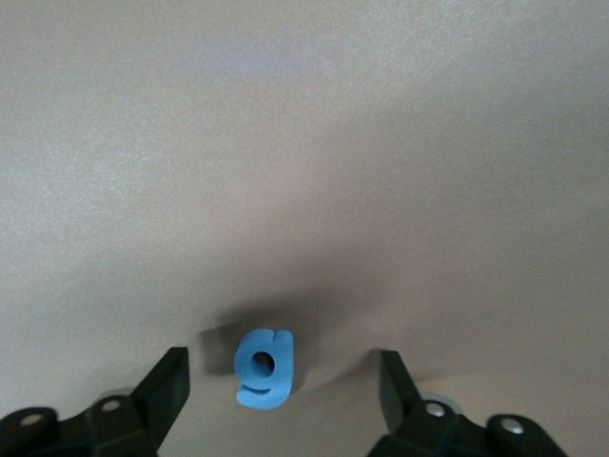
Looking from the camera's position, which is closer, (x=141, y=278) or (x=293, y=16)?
(x=293, y=16)

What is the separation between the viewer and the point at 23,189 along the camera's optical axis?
0.145m

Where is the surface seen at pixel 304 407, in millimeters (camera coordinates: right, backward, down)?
(-1, -160, 76)

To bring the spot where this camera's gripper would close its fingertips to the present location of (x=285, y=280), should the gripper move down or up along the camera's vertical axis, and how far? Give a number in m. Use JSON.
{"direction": "up", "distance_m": 0.043}

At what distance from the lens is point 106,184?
14.3 cm

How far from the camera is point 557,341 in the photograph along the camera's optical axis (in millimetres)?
147

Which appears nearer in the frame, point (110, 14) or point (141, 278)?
point (110, 14)

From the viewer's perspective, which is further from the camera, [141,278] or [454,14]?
[141,278]

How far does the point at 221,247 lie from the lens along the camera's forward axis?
14.5cm

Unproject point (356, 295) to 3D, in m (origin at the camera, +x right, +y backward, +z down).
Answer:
(0.019, -0.147, 0.025)

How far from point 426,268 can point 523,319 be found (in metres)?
0.045

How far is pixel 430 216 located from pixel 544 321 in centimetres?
6.4

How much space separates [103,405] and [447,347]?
0.409ft

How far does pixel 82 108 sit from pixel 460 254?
0.153m

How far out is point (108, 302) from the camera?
0.154 meters

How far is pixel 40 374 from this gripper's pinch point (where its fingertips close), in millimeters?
110

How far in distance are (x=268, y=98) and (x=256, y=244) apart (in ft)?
0.178

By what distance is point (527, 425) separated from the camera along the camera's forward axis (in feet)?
0.322

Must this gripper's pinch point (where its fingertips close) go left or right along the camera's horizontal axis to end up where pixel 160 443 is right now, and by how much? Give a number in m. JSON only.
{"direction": "left", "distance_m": 0.041}

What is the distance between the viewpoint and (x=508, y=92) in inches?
4.98

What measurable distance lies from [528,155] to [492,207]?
2.2 cm

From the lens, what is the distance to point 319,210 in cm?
14.0

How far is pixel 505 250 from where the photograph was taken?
5.49 inches

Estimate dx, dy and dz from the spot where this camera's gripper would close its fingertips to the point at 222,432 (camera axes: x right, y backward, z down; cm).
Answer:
(-2.8, -0.2, 2.8)

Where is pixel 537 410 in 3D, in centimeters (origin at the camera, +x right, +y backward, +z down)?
(9.7, -15.4, 7.5)
